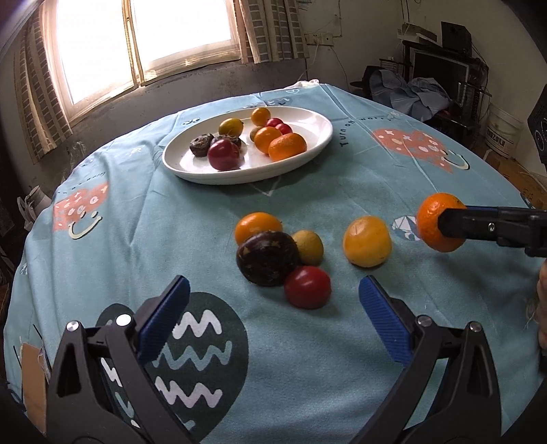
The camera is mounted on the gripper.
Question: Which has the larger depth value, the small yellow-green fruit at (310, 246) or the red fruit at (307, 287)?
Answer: I think the small yellow-green fruit.

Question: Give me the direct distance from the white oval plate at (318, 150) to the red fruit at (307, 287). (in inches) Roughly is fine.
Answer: Around 6 inches, point to point.

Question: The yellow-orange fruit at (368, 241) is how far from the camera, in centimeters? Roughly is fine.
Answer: 14 centimeters.

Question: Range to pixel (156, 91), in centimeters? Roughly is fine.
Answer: I'd say 81 centimeters.

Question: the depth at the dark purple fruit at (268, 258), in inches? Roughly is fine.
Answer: Around 5 inches.

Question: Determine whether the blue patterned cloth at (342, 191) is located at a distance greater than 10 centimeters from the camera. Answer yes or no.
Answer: yes

